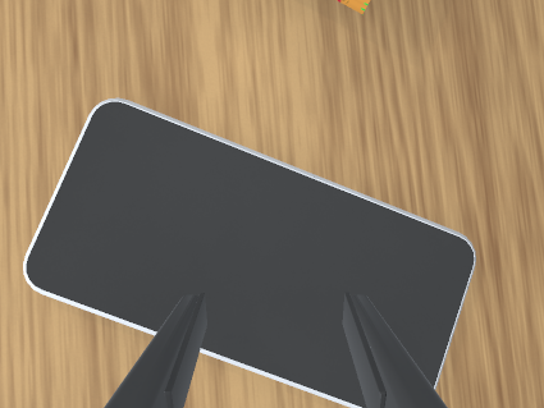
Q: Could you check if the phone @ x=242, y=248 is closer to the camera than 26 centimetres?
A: yes
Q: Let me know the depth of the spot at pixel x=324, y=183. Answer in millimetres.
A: Depth: 129 millimetres.
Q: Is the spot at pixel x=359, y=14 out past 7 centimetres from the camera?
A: yes
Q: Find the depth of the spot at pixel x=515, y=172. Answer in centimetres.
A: I'd say 14.5 centimetres.
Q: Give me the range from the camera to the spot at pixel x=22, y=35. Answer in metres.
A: Roughly 0.133 metres from the viewpoint.
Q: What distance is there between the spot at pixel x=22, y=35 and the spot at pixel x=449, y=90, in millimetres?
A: Close to 169 millimetres.
